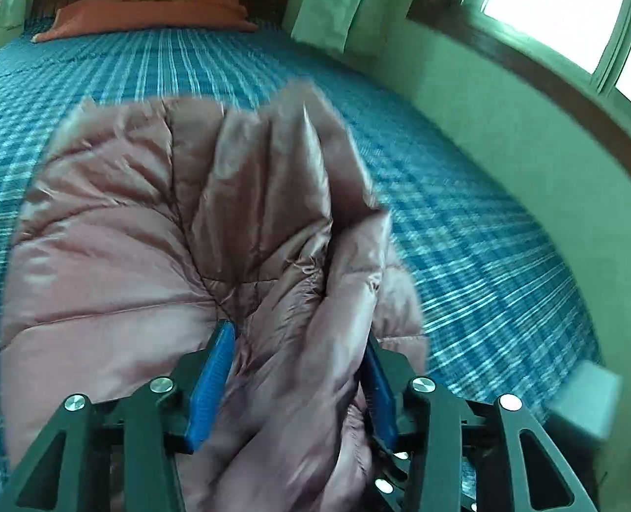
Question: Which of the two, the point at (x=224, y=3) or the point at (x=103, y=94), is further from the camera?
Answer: The point at (x=224, y=3).

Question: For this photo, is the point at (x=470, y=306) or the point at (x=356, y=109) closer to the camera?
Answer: The point at (x=470, y=306).

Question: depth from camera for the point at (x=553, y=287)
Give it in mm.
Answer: About 456 mm.

